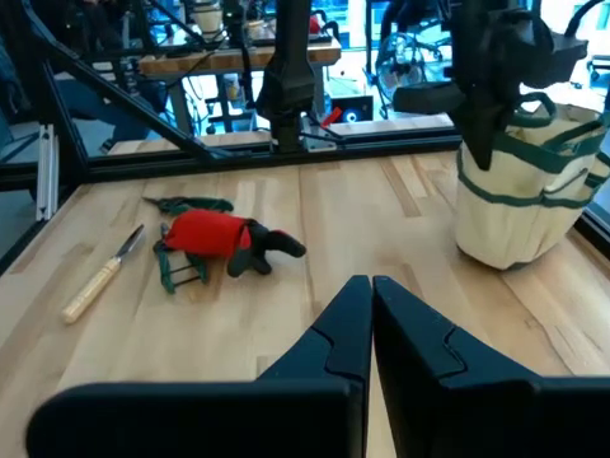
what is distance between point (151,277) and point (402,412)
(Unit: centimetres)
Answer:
Roughly 46.9 centimetres.
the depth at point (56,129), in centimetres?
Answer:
Roughly 68.2 centimetres.
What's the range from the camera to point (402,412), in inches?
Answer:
Roughly 3.1 inches.
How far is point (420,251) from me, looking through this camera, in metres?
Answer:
Roughly 0.497 metres.
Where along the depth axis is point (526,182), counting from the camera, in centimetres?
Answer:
Roughly 38.1 centimetres.
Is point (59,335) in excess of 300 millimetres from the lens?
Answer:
Yes.
